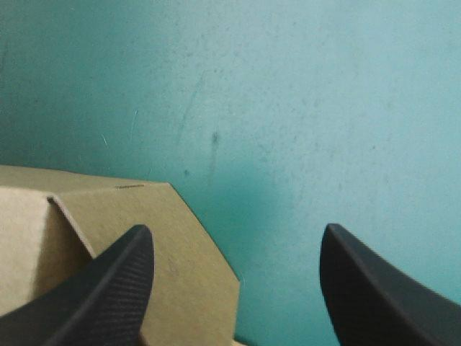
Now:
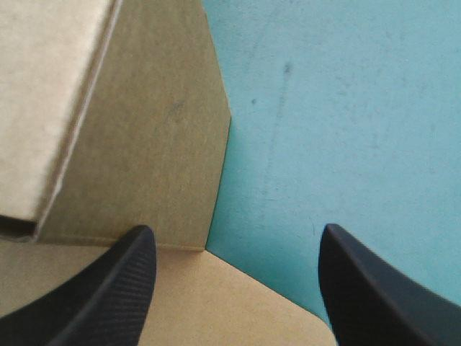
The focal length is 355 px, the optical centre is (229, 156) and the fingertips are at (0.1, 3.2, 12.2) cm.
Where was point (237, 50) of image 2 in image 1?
[168, 122]
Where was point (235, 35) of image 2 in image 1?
[165, 107]
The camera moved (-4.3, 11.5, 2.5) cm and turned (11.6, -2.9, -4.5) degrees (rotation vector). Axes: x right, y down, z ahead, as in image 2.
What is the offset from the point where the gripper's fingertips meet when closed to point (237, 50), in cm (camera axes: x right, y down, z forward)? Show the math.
Same point in image 1: (168, 122)
Lens distortion: small
Without the rotation = (168, 122) rotated by (-11.6, 2.9, 4.5) degrees = (186, 190)
Disparity in y = 190 - 50 = 140 px
Pixels from centre = 190 - 156 = 34 px
Depth = (focal length × move down - pixels from centre × move ahead) / disparity = (355 × 11.5 - 34 × 2.5) / 140 = (4082.5 - 85) / 140 = 3997.5 / 140 = 28.6 cm
Right of the camera = (x - centre x) × depth / focal length = (237 - 229) × 28.6 / 355 = 0.6 cm
Down from the camera = (y - centre y) × depth / focal length = (50 - 156) × 28.6 / 355 = -8.5 cm
From the fingertips = (right, down, depth) - fingertips = (0.6, -8.5, 28.6) - (0.1, 3.2, 12.2) = (0.5, -11.7, 16.4) cm
Between the fingers? no
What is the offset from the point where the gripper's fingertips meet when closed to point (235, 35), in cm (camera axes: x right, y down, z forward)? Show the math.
Same point in image 1: (165, 107)
Lens distortion: small
Without the rotation = (165, 107) rotated by (-11.6, 2.9, 4.5) degrees = (185, 175)
Disparity in y = 175 - 35 = 140 px
Pixels from centre = 175 - 156 = 19 px
Depth = (focal length × move down - pixels from centre × move ahead) / disparity = (355 × 11.5 - 19 × 2.5) / 140 = (4082.5 - 47.5) / 140 = 4035 / 140 = 28.8 cm
Right of the camera = (x - centre x) × depth / focal length = (235 - 229) × 28.8 / 355 = 0.5 cm
Down from the camera = (y - centre y) × depth / focal length = (35 - 156) × 28.8 / 355 = -9.8 cm
From the fingertips = (right, down, depth) - fingertips = (0.5, -9.8, 28.8) - (0.1, 3.2, 12.2) = (0.4, -13.0, 16.6) cm
Between the fingers? no
